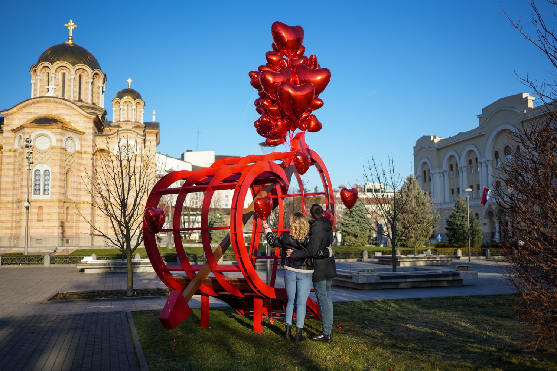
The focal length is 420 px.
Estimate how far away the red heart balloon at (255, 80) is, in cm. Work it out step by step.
Edge pixels: (255, 71), (257, 90)
Physical size ≈ 42.7 cm
Size in pixels = √((257 − 255)² + (90 − 71)²) = 19 px
Distance = focal length × physical size / size in pixels = 420 × 42.7 / 19 = 943.9 cm
